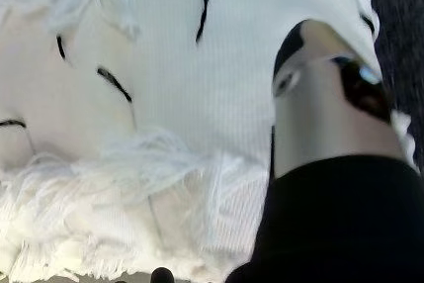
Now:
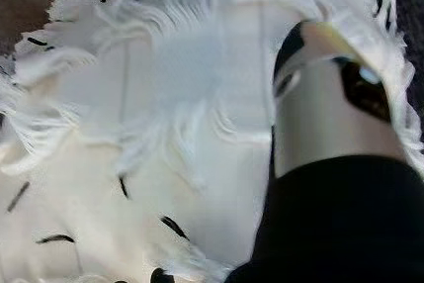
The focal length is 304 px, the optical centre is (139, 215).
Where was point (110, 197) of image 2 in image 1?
[51, 66]
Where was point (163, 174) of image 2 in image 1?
[99, 27]
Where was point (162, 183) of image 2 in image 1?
[98, 37]
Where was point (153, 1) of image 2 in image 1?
out of view
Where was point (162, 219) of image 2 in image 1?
[101, 76]
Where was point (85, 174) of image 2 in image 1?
[27, 50]
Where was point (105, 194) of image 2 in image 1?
[47, 65]
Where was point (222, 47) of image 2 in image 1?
out of view
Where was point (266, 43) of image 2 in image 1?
out of view
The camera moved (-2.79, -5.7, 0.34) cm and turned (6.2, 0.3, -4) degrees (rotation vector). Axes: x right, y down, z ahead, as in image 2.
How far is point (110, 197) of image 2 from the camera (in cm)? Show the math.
Match in image 1: (51, 66)
Lens distortion: small
With the camera's turn undone = (51, 66) rotated by (-6.2, -0.3, 4) degrees = (62, 99)
Shift in y = 99 - 197 = -98 px
Pixels from centre = 99 - 215 = -116 px
Depth = (focal length · move down - pixels from centre · move ahead) / shift = (304 · (-5.7) - (-116) · 0.34) / (-98) = (-1732.8 - (-39.44)) / (-98) = -1693.36 / (-98) = 17.3 cm
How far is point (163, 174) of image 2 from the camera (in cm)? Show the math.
Match in image 1: (99, 27)
Lens distortion: small
With the camera's turn undone = (99, 27) rotated by (-6.2, -0.3, 4) degrees = (111, 67)
Shift in y = 67 - 174 = -107 px
Pixels from centre = 67 - 215 = -148 px
Depth = (focal length · move down - pixels from centre · move ahead) / shift = (304 · (-5.7) - (-148) · 0.34) / (-107) = (-1732.8 - (-50.32)) / (-107) = -1682.48 / (-107) = 15.7 cm
